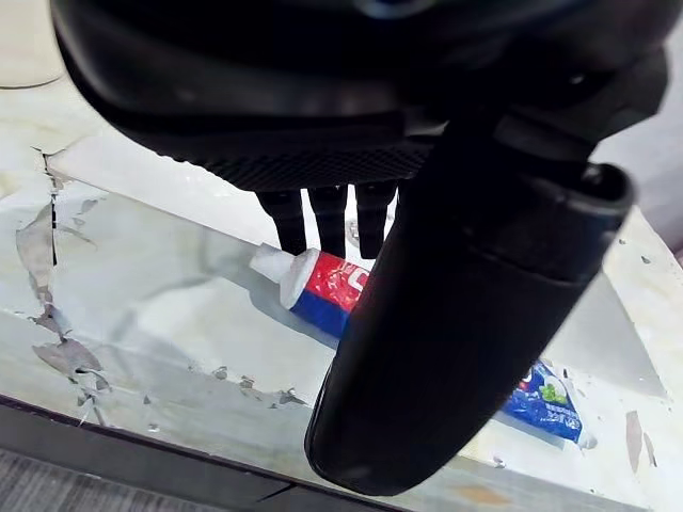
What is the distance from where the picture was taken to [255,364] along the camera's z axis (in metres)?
0.19

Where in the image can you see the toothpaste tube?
(321, 293)

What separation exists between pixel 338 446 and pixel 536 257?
5.9 cm

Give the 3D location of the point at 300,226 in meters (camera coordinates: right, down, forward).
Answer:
(-0.030, -0.022, 0.170)

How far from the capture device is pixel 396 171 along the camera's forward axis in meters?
0.07

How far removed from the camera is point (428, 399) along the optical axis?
6.4 centimetres

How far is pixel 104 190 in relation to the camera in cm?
22.4

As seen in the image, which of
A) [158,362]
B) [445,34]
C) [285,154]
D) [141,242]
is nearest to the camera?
[445,34]

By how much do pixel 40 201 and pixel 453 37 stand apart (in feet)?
0.86

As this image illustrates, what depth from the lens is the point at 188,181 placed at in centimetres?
26.1

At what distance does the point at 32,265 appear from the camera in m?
0.18

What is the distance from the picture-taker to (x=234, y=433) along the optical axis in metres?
0.22

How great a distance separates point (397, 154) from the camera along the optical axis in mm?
68

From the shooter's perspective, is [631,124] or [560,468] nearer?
[631,124]

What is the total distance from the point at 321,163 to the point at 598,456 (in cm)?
31.1

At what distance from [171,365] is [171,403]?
42 millimetres

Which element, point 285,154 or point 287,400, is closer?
point 285,154

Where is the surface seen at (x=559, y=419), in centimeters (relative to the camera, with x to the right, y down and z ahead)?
(13.9, 10.4, 22.4)
